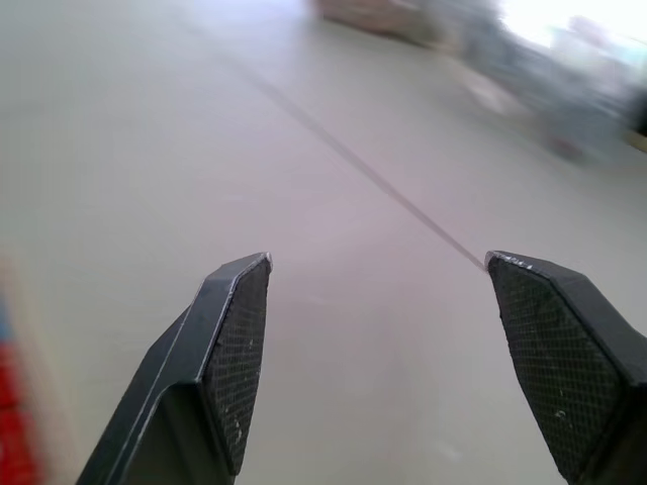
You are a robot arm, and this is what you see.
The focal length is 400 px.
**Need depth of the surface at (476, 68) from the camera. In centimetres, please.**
36.6

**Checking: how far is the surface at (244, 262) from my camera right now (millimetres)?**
97

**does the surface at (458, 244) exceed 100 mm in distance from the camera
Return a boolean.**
true

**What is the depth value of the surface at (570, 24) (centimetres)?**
36.9

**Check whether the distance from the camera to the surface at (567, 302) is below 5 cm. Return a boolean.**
false

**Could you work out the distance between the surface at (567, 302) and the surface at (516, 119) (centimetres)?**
33.6

